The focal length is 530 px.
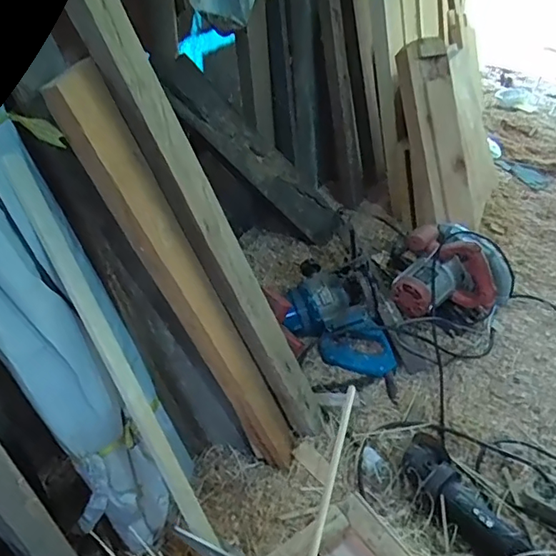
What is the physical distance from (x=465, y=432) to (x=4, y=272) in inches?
31.96

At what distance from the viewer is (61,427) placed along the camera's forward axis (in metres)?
0.668

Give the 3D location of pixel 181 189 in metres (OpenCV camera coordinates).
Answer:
(-0.130, -0.118, 0.714)

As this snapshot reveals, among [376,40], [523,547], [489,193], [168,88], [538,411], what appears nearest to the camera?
[523,547]

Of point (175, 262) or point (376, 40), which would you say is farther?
point (376, 40)

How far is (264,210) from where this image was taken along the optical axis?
4.501 ft

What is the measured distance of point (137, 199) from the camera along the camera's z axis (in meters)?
0.653

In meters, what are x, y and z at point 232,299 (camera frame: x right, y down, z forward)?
(-0.068, 0.032, 0.803)

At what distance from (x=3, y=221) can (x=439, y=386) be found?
82.3cm

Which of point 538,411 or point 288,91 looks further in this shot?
point 288,91

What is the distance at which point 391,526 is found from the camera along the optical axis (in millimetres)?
762

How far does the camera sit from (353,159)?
1.569m

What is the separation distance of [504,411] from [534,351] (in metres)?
0.203

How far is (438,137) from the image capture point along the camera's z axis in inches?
47.94

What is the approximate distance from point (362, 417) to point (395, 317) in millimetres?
232

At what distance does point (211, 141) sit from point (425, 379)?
0.709m

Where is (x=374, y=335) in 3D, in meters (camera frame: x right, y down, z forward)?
(0.196, 0.118, 1.088)

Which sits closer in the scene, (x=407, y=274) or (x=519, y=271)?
(x=407, y=274)

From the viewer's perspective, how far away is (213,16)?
3.732ft

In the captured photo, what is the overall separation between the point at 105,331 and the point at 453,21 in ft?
6.303

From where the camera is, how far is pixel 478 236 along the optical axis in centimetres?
113.8

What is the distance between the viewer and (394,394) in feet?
3.386

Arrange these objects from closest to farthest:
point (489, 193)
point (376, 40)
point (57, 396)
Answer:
point (57, 396), point (376, 40), point (489, 193)
